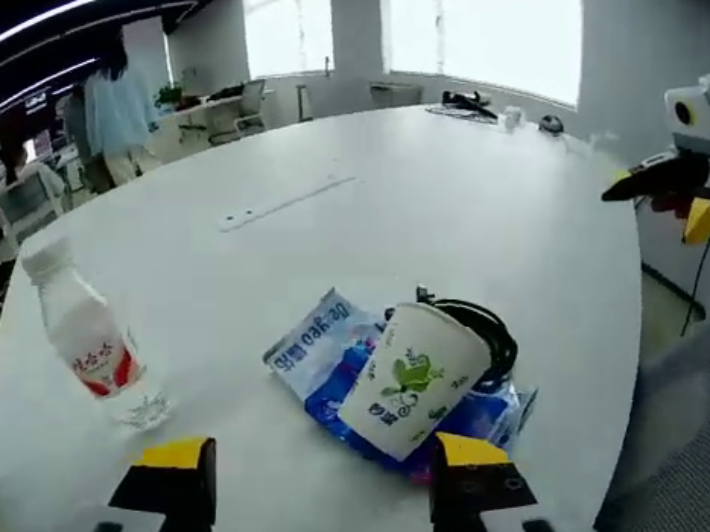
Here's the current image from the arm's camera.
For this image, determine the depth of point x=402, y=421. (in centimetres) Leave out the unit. 15.3
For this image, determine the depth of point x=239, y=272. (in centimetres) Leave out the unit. 37.7
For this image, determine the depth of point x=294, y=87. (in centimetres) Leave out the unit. 348.0
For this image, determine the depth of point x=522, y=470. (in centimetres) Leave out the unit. 18.1
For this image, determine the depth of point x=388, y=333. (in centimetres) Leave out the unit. 18.5
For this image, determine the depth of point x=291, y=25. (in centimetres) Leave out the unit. 307.5
